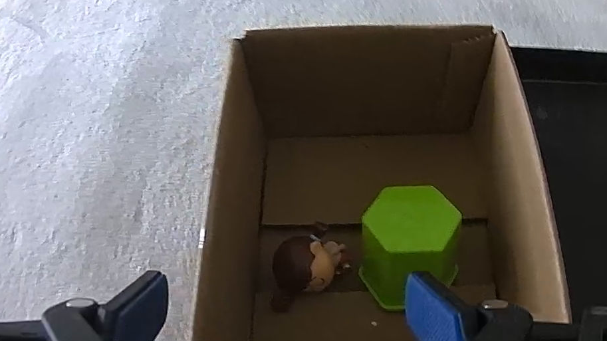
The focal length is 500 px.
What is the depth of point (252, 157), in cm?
28.2
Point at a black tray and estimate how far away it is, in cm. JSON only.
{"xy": [596, 106], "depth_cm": 32.2}
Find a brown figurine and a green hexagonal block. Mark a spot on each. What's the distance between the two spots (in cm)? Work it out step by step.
Brown figurine: at (308, 264), depth ≈ 24.8 cm
Green hexagonal block: at (411, 226), depth ≈ 23.4 cm
Difference in the image plane ≈ 5.4 cm
Depth difference = 24.8 - 23.4 = 1.4 cm
Straight-line distance = √(difference in the image plane² + depth difference²) = √(5.4² + 1.4²) = 5.6 cm
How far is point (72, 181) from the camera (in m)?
0.350
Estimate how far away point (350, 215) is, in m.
0.293
